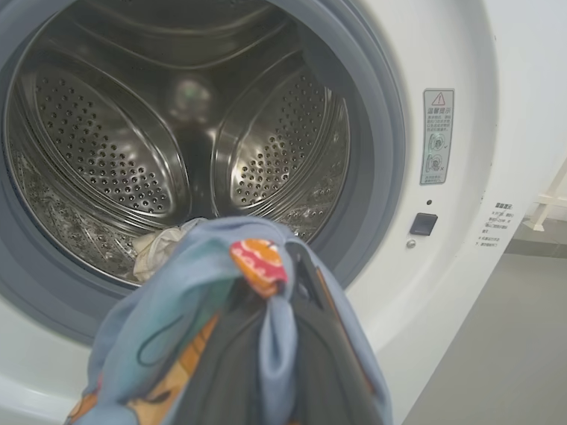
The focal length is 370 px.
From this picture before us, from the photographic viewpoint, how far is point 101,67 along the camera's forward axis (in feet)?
1.649

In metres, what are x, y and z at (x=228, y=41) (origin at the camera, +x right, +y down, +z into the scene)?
(-0.078, -0.244, 0.501)

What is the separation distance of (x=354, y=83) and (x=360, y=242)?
0.141 meters

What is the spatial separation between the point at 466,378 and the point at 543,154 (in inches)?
26.22

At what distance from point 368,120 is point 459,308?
236mm

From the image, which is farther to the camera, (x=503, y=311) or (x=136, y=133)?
(x=503, y=311)

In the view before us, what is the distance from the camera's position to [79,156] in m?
0.571

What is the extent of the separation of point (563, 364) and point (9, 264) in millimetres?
1159

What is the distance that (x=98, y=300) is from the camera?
337mm

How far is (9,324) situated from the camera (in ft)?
0.933

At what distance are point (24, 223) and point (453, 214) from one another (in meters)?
0.378

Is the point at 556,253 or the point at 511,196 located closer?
the point at 511,196

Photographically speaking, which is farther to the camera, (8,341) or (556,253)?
(556,253)

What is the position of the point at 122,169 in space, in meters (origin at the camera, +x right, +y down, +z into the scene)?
(-0.267, -0.071, 0.600)

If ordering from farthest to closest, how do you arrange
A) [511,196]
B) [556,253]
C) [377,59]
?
[556,253], [511,196], [377,59]

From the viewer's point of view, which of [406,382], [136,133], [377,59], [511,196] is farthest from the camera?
[136,133]

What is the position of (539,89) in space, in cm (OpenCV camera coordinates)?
(19.9, -9.6, 27.0)

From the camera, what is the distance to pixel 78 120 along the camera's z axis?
54.6 cm

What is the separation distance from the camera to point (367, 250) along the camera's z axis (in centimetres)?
33.3

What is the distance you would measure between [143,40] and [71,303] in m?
0.365

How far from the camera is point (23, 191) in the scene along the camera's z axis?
316mm

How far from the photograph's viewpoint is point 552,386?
2.733 feet

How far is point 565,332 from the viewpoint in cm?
101.4
